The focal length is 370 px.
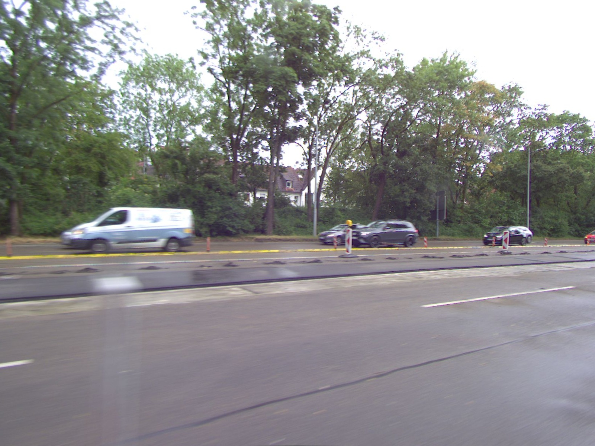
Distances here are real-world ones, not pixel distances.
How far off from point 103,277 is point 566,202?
59.0 m

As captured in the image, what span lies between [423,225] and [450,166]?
11041 mm

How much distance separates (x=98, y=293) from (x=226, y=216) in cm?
2027

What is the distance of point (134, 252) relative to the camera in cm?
1501

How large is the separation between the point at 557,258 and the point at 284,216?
1861 centimetres

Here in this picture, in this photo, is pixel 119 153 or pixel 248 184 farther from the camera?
pixel 248 184

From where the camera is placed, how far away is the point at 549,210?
148ft

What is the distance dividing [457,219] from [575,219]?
2467 centimetres

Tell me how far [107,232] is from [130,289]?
8.35 meters

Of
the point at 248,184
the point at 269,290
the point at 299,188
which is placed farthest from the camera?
the point at 299,188

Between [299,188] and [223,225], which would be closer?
[223,225]

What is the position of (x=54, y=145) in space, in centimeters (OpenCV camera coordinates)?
(-1472, -450, 2222)

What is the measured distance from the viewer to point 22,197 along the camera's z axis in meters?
21.4

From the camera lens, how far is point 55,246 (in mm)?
17173

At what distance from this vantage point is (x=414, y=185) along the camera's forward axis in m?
33.4

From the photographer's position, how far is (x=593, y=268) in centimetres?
1301

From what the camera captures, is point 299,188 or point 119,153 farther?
point 299,188

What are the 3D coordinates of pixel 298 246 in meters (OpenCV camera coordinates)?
(0.07, 1.18, 19.12)

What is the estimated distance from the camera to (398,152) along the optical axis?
124 feet

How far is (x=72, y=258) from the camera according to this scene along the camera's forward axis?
1297 centimetres

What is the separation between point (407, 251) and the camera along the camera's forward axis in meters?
18.8

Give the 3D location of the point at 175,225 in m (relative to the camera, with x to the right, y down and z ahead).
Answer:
(-5.47, 0.12, 16.45)

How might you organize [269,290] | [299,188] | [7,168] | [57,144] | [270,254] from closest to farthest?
[269,290] → [270,254] → [7,168] → [57,144] → [299,188]
